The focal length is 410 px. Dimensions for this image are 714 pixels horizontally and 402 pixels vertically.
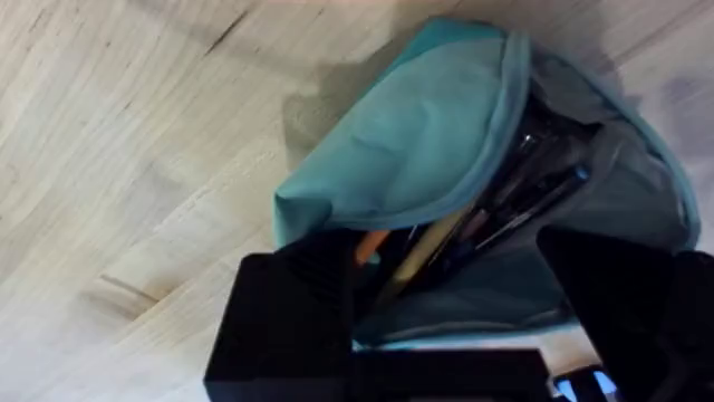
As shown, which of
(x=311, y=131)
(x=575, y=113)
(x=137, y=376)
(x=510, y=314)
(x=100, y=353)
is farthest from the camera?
(x=137, y=376)

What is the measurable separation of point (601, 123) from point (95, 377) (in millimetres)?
476

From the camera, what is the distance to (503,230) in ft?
0.66

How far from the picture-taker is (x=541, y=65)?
177 mm

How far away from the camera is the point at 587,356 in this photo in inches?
14.36

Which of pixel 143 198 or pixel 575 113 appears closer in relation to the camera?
pixel 575 113

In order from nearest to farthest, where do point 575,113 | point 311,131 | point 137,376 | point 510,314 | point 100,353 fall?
point 575,113 → point 510,314 → point 311,131 → point 100,353 → point 137,376

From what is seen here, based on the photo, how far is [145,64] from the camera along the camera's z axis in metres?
0.20

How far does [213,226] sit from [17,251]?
148mm

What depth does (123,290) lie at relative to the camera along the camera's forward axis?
0.31 m

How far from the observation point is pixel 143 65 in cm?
19.9

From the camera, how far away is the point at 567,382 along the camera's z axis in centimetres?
38.9

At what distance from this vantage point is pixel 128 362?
383 millimetres

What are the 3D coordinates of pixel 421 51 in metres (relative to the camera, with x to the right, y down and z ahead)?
(0.028, -0.064, 0.170)

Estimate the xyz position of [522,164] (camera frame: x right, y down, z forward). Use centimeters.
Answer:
(7.9, -1.9, 19.0)

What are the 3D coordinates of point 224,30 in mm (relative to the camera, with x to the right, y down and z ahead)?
(-60, -81, 188)

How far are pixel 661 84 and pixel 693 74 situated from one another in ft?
0.05

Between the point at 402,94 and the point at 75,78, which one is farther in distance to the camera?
the point at 75,78

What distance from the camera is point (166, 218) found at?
0.868 feet

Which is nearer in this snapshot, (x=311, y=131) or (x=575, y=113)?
(x=575, y=113)

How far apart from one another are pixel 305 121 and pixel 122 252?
0.17 m

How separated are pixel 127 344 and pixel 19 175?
185 millimetres

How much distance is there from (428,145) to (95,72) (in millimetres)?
168
